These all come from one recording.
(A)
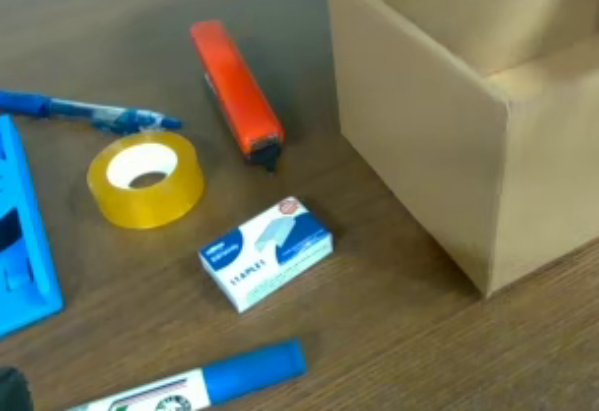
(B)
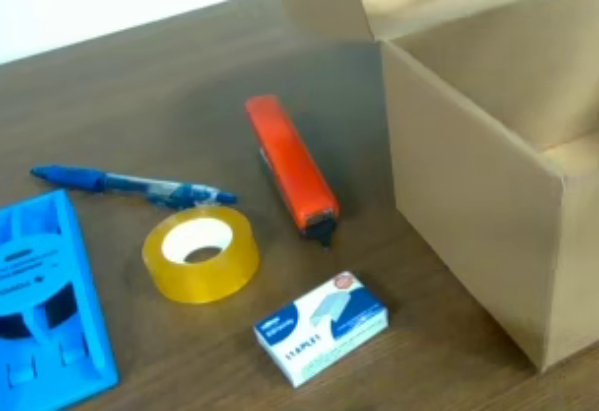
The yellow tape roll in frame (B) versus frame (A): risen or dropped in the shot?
dropped
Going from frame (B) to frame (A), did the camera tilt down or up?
down
